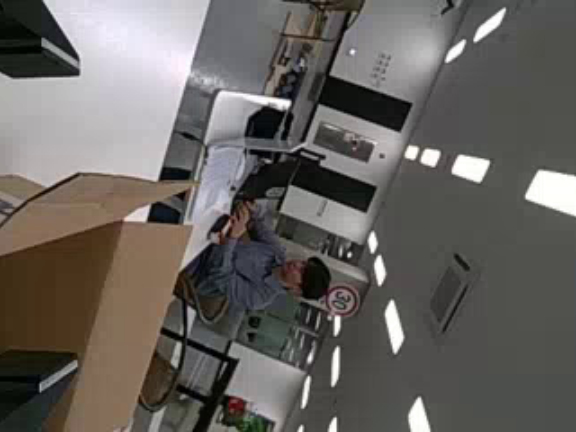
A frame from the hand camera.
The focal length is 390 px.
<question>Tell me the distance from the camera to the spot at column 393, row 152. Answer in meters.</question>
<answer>Close to 8.22 meters.</answer>
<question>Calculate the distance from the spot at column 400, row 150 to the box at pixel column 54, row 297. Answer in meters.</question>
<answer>It comes to 8.43 meters.</answer>
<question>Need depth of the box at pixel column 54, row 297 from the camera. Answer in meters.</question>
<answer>The depth is 0.30 meters.</answer>
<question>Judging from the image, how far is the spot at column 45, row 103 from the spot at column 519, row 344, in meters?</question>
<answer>Approximately 3.28 meters.</answer>
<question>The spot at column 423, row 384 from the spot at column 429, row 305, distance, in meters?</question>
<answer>Looks like 0.94 meters.</answer>
